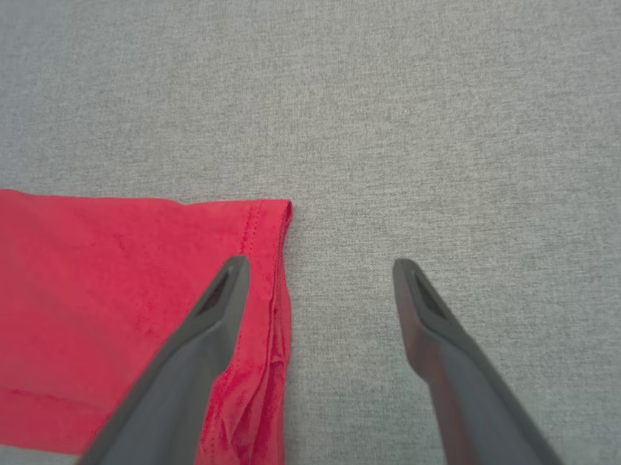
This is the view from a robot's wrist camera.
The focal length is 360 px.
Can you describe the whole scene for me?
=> A piece of bright red fabric, folded over along its right side, lies on the left of a plain grey surface that looks woven. Two dark, blurry gripper fingers reach in from the bottom of the view. The rest of the surface is empty.
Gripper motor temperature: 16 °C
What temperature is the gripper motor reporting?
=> 16 °C
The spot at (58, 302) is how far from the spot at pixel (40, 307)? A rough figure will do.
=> 1 cm
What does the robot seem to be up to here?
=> It may be getting ready to handle or fold a piece of cloth.
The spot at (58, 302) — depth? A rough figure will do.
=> 18 cm
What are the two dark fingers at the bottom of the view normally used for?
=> They are normally used for grasping and holding objects.
